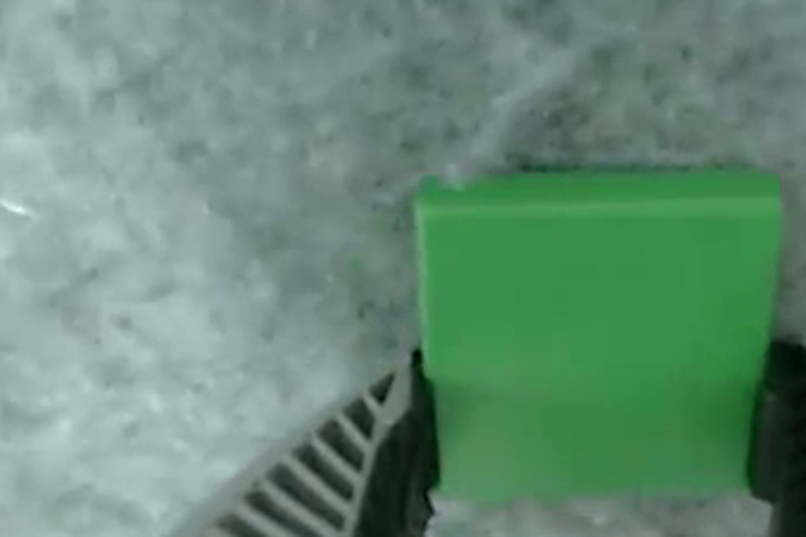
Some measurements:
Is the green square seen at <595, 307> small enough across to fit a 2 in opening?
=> Yes
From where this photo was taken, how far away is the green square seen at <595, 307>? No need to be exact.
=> About 4 in
